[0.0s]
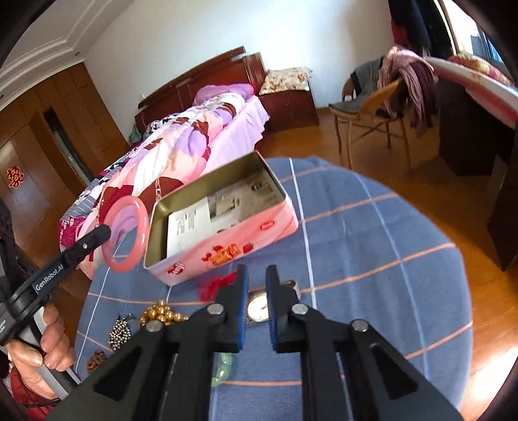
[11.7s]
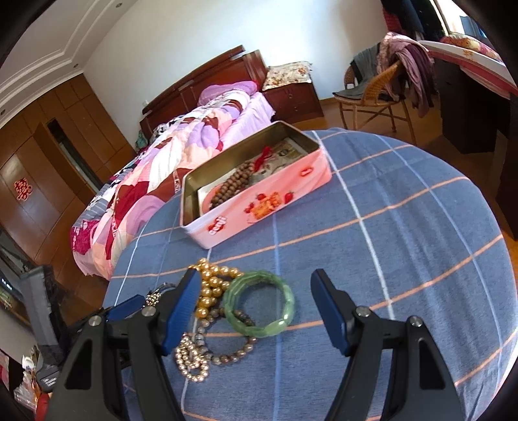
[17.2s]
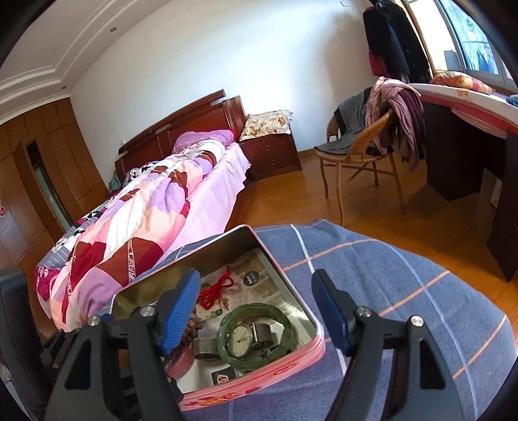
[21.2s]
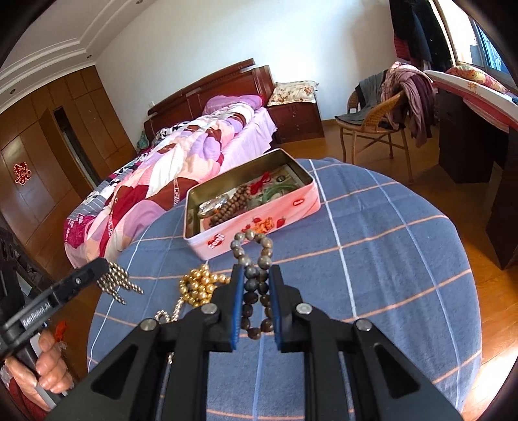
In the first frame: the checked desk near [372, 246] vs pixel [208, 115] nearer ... the checked desk near [372, 246]
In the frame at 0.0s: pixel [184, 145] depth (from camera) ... 85.1 cm
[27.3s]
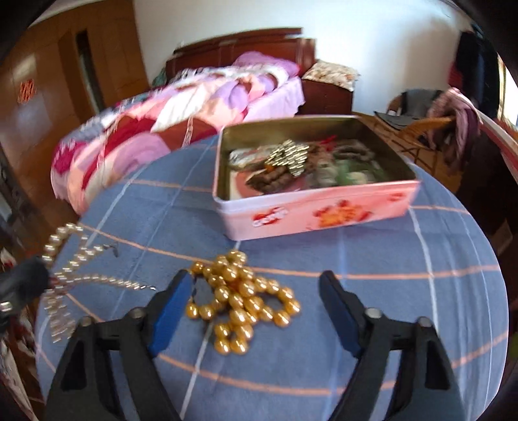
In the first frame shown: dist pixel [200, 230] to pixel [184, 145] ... 71.1 cm
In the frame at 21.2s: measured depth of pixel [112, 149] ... 264.4 cm
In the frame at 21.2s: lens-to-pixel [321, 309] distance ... 17.5 cm
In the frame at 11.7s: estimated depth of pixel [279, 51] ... 160.4 cm
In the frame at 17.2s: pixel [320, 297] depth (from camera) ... 9.3 cm
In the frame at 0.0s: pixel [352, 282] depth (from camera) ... 16.2 cm
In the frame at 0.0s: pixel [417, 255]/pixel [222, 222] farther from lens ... pixel [222, 222]
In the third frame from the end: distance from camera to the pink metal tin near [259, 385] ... 10.6 cm
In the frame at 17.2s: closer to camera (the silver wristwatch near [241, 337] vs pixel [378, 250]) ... the silver wristwatch near [241, 337]
